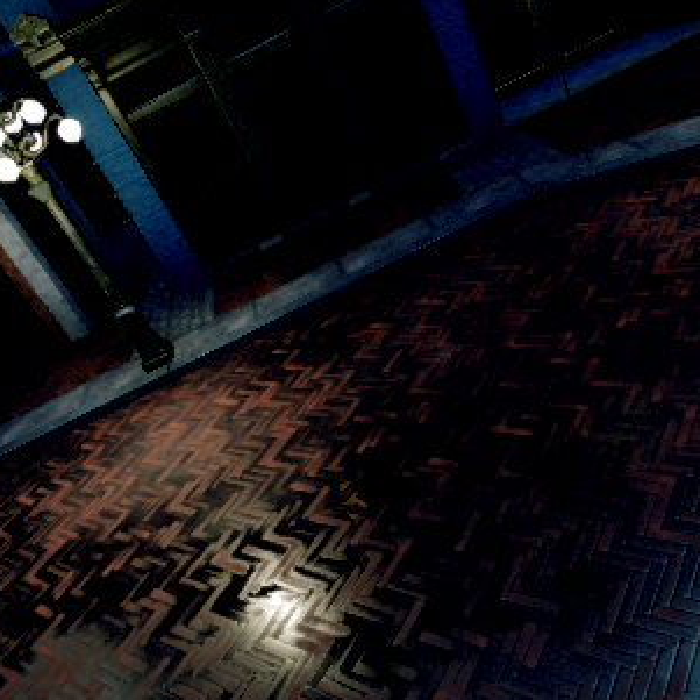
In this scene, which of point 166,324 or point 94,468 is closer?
point 94,468

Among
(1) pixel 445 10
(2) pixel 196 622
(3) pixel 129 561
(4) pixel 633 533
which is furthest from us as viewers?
(1) pixel 445 10

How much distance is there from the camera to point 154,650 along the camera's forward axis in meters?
5.72

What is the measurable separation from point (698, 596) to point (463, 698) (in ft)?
4.70

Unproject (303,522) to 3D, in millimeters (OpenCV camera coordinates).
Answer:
(-388, 1385, 6140)

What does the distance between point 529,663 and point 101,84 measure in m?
8.86

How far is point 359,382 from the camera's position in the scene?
7442mm

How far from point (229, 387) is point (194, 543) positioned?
236cm

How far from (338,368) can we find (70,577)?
126 inches

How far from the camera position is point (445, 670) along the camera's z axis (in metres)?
4.54

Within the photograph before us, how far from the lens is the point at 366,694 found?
15.2ft

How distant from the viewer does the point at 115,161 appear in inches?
403

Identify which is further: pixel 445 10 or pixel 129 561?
pixel 445 10

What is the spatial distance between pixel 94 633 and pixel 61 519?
1.94 metres

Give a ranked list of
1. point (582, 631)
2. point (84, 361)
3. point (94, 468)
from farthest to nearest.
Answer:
point (84, 361)
point (94, 468)
point (582, 631)

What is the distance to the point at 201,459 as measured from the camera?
7.56 m

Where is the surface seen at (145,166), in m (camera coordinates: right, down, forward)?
(-2.94, -2.65, 10.50)

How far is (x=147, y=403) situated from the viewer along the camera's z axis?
9.09 meters

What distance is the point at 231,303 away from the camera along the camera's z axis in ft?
33.3

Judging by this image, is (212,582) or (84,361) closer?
(212,582)

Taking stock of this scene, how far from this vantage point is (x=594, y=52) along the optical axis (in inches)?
461

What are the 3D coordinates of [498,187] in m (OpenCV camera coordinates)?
(1.88, -2.10, 9.40)

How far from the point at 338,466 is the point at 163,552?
1.71 meters
